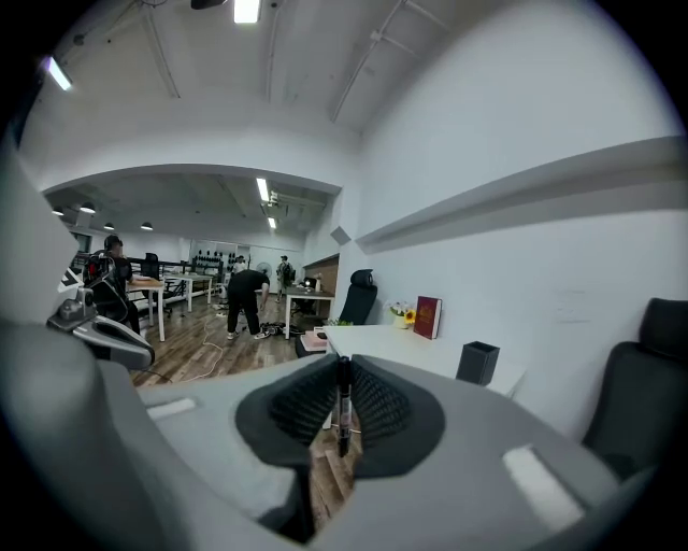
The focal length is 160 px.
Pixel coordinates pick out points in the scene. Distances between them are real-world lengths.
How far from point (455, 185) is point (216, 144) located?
239.8cm

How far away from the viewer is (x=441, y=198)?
0.719m

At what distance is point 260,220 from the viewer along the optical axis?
472.5 cm

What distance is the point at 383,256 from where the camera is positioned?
1.483m

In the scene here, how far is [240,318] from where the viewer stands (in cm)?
307.6

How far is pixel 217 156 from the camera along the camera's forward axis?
1311 millimetres

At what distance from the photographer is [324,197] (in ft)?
12.399

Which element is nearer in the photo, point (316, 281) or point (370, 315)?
point (370, 315)

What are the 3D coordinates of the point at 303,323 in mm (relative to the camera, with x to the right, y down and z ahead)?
(-879, 1028, 3267)

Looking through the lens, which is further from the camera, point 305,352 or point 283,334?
point 283,334

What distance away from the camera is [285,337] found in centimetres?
241.5

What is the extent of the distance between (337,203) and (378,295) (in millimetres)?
1273

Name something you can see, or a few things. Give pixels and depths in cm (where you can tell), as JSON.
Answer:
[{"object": "slim black pen", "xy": [342, 414]}, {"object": "red book", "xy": [427, 318], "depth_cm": 83.0}, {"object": "pen holder", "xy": [478, 363], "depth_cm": 34.1}]

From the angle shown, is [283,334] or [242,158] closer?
[242,158]

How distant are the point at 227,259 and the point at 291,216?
2482mm

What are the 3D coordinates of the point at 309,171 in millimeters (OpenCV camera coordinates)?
(-423, -1189, 1673)

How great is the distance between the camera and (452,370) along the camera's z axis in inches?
17.87

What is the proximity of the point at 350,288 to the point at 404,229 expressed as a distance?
0.800m
